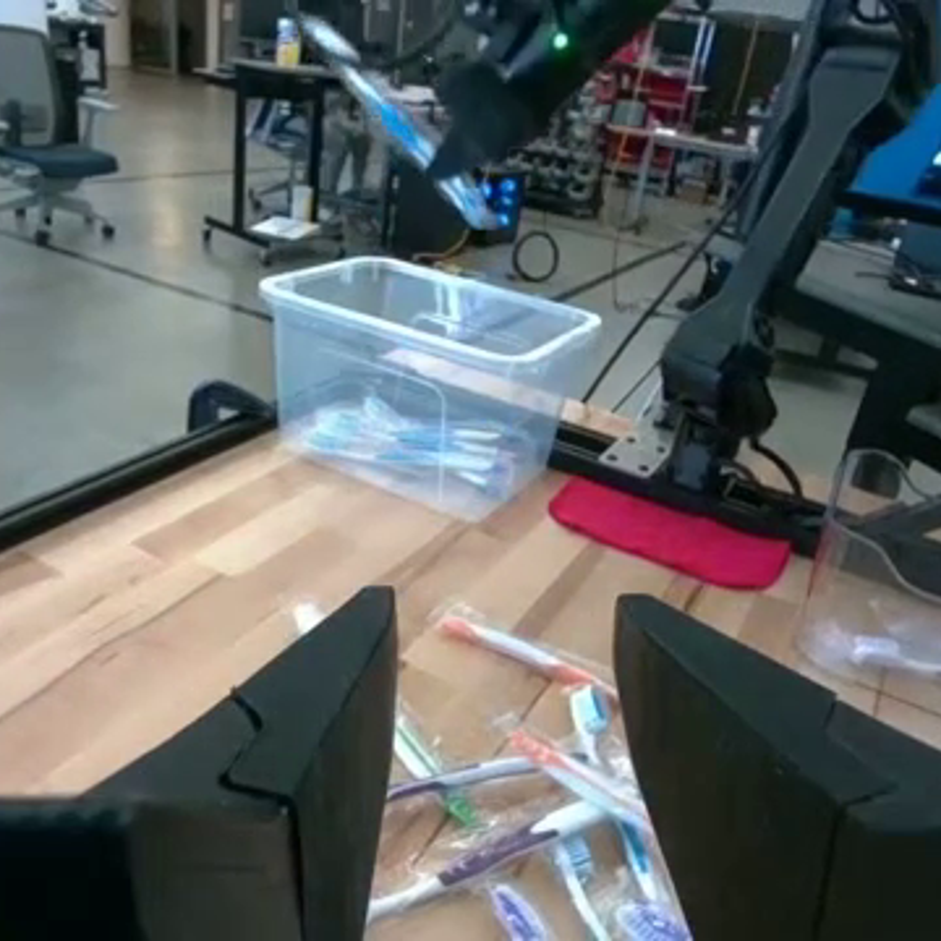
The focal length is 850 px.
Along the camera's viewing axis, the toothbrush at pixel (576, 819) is forty centimetres out.
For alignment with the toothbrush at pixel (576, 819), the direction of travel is right.
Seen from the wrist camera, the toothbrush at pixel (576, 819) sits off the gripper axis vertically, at twenty-four centimetres down.
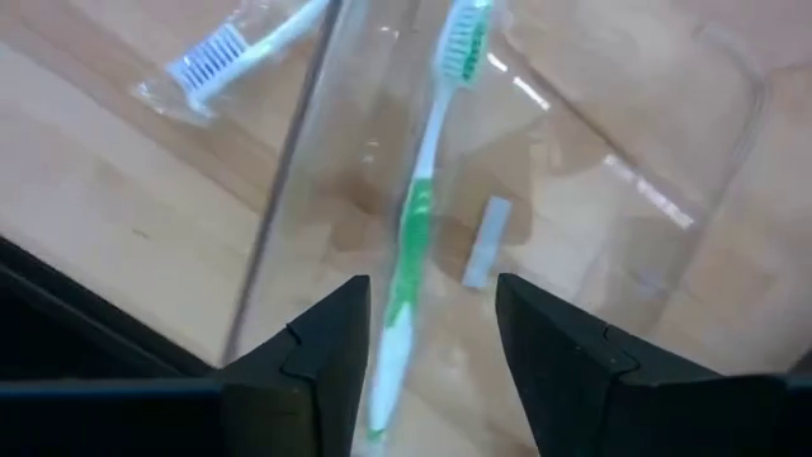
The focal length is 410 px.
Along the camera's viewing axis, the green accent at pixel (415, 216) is sixteen centimetres out.
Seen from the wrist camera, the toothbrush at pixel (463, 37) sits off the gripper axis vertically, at seven centimetres up.
